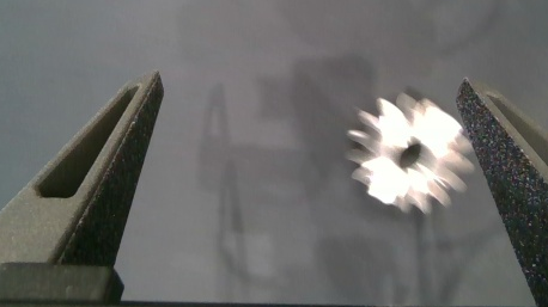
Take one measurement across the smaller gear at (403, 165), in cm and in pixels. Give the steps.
Actual span ≈ 6.0 cm
Endpoints: (383, 202), (437, 106)
Span in pixels = sqrt((437 - 383)^2 + (202 - 106)^2) = 110 px
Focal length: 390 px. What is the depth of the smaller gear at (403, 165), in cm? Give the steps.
Depth = focal length * actual span / span in pixels = 390 * 6.0 / 110 = 21.3 cm
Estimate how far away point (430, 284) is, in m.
0.214
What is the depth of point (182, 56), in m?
0.219
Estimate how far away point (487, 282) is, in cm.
21.1
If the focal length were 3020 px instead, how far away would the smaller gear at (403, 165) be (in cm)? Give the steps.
Depth = focal length * actual span / span in pixels = 3020 * 6.0 / 110 = 164.7 cm
